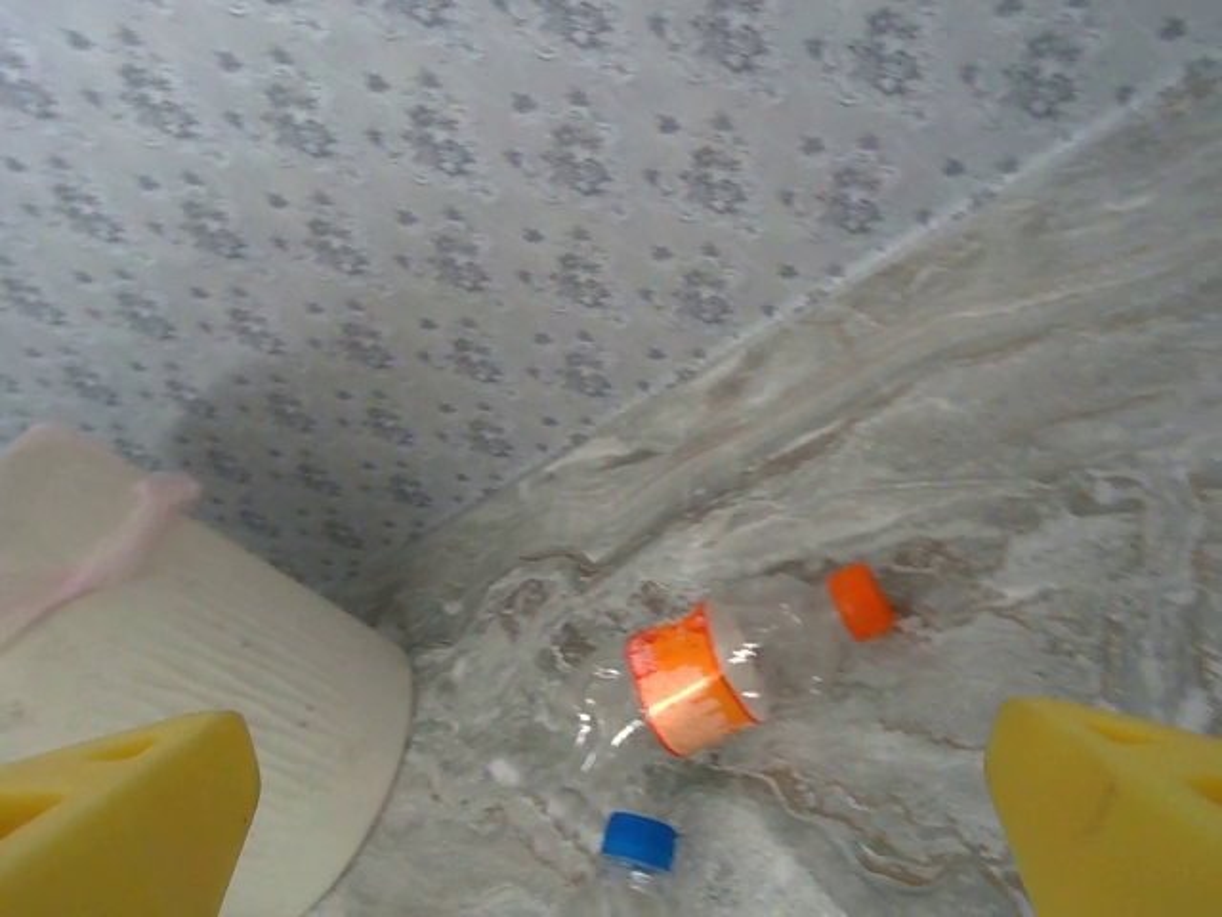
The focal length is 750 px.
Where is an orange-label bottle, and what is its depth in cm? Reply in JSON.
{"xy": [694, 707], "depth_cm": 31.5}
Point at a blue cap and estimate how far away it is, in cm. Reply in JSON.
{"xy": [634, 839], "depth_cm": 29.8}
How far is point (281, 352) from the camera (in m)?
0.595
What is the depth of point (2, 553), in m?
0.377
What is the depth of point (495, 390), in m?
0.608
